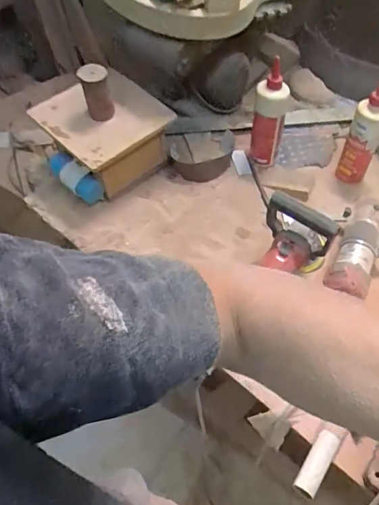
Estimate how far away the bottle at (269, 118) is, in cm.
94.0
